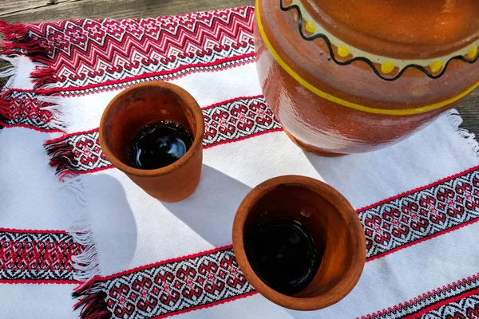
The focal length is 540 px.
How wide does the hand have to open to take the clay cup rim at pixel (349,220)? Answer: around 2.9 inches
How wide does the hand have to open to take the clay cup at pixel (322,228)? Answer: around 3.0 inches
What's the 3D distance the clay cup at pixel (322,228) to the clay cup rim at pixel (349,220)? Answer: around 1.1 inches
